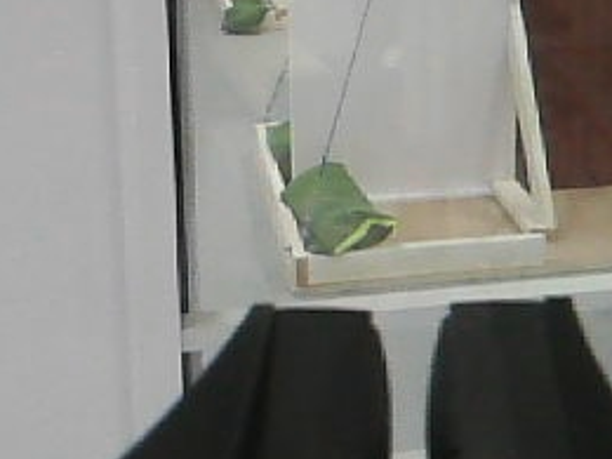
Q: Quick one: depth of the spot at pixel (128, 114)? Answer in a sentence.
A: That's 381mm.
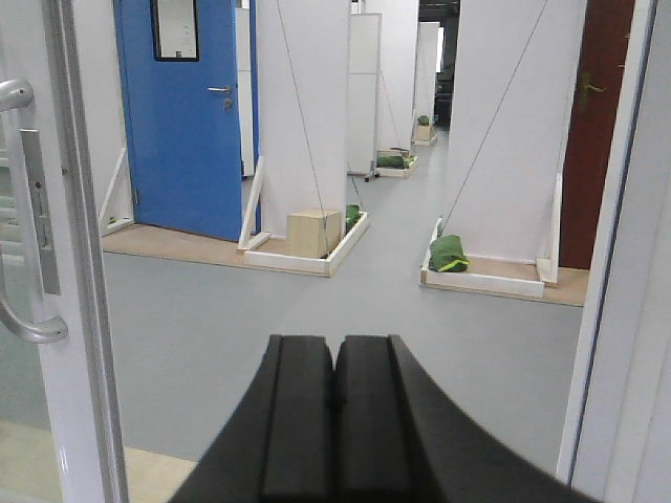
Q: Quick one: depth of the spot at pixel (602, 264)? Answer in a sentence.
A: That's 502mm.
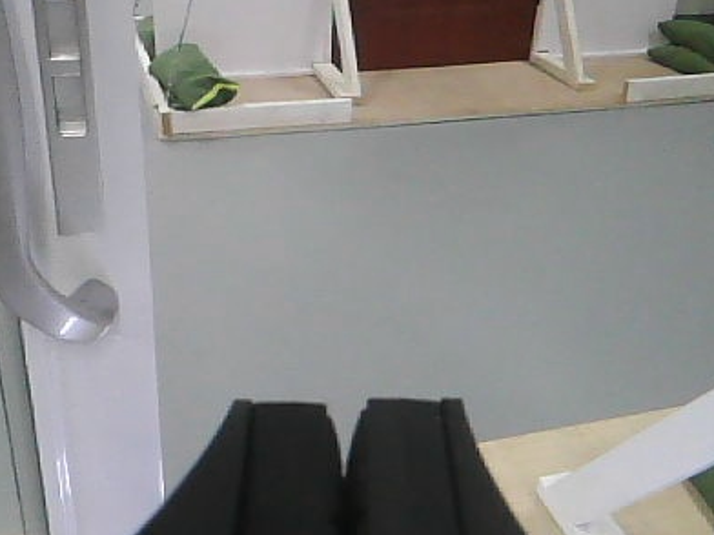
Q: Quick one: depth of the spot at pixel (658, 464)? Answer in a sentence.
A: That's 1183mm.
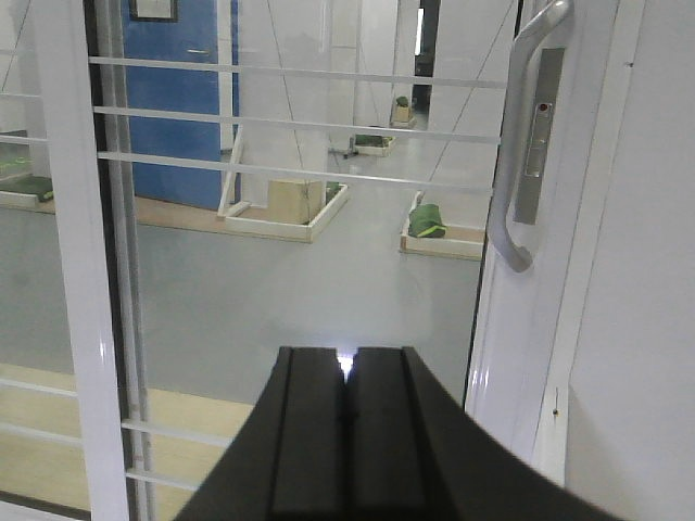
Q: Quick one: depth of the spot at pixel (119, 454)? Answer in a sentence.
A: That's 991mm.
